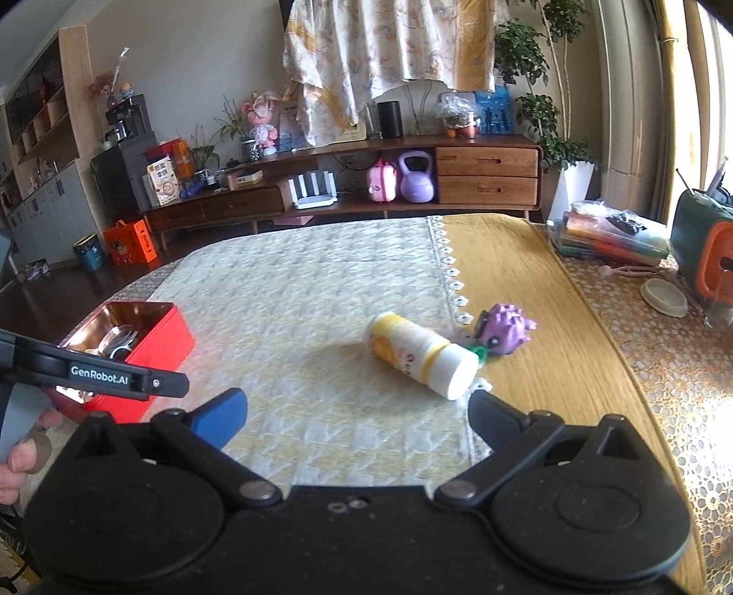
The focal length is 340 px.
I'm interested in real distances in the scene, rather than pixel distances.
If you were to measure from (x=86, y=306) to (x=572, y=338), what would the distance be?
2539mm

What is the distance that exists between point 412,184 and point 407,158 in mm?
153

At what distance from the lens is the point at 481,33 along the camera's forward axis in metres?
1.208

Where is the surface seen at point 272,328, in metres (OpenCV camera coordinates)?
(-0.110, 0.021, 0.422)

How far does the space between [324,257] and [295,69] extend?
152.3cm

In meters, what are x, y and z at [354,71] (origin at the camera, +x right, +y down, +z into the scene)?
(-0.027, -1.285, 1.489)

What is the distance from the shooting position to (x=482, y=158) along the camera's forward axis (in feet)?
4.673

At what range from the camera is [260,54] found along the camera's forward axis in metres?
1.556

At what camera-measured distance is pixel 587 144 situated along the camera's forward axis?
1.305 meters

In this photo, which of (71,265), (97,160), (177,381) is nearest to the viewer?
(177,381)

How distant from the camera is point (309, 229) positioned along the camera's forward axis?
2.225 ft

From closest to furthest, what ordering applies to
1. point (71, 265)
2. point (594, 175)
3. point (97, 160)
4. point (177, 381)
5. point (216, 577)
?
point (216, 577), point (177, 381), point (594, 175), point (97, 160), point (71, 265)

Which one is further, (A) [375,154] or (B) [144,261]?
(B) [144,261]

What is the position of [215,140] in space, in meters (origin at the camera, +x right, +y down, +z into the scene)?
(-0.983, -1.174, 1.975)

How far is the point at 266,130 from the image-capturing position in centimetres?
181.3

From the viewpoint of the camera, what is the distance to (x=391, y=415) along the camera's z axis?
0.289 m

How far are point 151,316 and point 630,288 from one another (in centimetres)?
68.9

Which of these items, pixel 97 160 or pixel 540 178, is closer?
pixel 540 178

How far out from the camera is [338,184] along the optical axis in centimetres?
195.7

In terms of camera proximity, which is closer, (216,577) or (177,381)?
(216,577)

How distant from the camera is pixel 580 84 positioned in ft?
3.789

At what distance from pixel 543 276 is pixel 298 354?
0.345 meters

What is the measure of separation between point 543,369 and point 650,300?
23.3 cm
